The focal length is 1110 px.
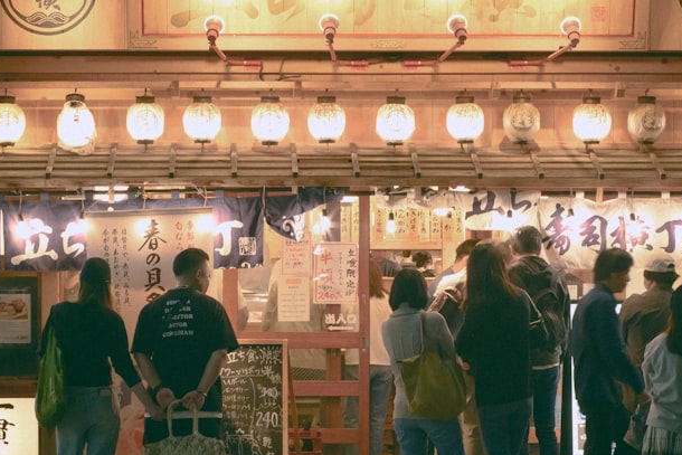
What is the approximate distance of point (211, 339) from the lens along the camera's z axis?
8.69 m

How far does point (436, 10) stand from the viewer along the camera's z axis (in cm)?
1095

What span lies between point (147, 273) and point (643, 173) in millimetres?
4914

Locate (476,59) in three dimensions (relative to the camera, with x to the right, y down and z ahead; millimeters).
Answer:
(1363, -1681, 11184)

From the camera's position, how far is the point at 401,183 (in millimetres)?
10589

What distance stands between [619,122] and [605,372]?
3.34 metres

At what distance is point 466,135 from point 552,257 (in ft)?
4.96

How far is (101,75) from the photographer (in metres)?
11.0

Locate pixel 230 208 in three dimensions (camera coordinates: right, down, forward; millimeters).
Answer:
(-1067, -183, 10759)

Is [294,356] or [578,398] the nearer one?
[578,398]

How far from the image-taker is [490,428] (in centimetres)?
873

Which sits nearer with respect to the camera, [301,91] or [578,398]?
[578,398]

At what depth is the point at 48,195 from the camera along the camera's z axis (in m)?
10.8

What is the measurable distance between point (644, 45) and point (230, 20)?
4091mm

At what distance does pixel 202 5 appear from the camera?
35.7ft

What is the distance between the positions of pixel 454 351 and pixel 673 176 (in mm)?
3399

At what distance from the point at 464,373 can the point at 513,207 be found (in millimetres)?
2461

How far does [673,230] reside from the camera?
1116 cm

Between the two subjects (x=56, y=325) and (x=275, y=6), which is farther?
(x=275, y=6)

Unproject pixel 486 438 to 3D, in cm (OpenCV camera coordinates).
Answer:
(116, 168, 876)

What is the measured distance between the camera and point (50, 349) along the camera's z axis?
8794 mm
